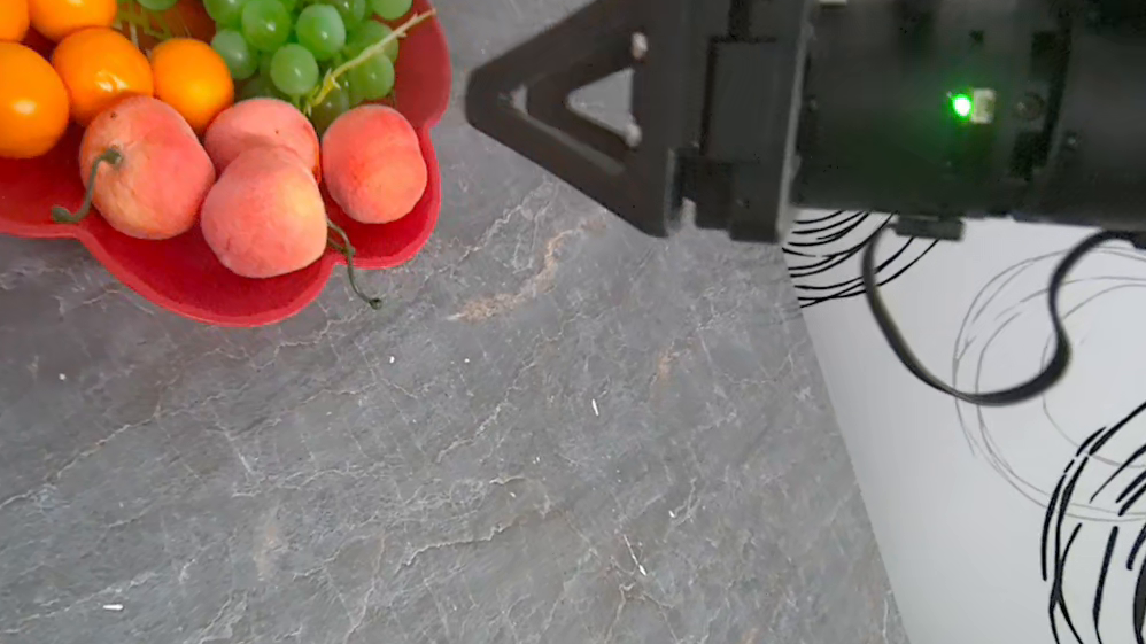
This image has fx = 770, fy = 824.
If I flick the pink-orange peach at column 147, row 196 sideways toward whichever left-or-right border of the image is closest, does it go left or right?
left
Turn this picture through a full turn: is the pink-orange peach then on the right or left of it?
left
